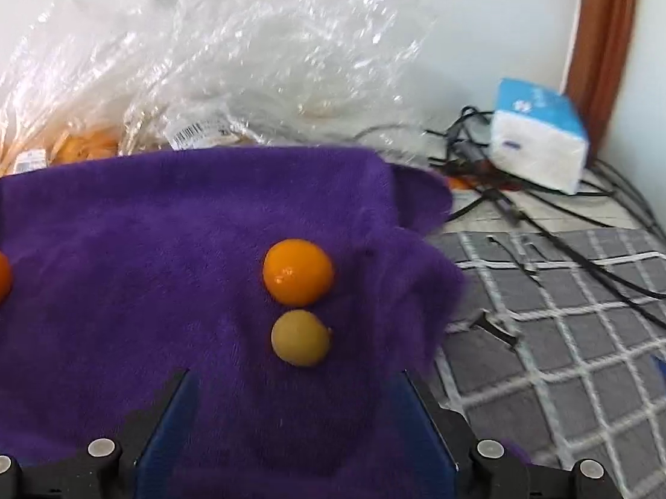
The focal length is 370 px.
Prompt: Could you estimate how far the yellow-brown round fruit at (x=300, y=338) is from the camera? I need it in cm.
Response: Roughly 15.8 centimetres

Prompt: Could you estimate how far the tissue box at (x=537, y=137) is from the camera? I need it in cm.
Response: Roughly 24.3 centimetres

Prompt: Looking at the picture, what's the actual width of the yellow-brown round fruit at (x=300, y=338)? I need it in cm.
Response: Roughly 2.6 centimetres

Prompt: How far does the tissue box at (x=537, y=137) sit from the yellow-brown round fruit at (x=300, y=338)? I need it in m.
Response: Roughly 0.258 metres

